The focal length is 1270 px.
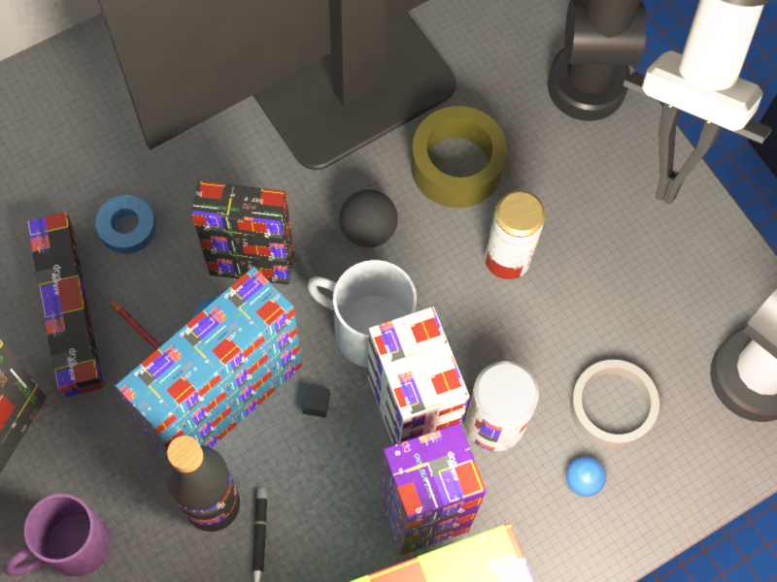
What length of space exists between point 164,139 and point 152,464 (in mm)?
356

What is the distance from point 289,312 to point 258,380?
0.121m

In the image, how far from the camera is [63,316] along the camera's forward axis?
1.394 meters

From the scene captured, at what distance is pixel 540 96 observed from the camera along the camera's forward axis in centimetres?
154.7

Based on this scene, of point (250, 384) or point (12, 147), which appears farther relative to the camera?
point (12, 147)

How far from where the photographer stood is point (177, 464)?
1141mm

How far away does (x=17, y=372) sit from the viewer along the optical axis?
4.237ft

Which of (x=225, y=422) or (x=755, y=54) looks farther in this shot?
(x=755, y=54)

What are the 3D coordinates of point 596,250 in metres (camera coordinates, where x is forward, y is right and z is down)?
(1.476, 0.241, -0.047)

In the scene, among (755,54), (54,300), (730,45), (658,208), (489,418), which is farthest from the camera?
(755,54)

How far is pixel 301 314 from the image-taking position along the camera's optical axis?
4.724ft

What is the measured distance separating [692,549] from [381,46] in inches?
46.65

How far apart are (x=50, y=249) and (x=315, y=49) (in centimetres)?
37.1

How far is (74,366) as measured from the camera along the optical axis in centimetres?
137.4

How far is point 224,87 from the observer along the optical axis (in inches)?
54.51

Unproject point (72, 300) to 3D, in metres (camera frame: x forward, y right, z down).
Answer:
(1.401, -0.348, 0.010)

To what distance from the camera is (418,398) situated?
123.1 centimetres
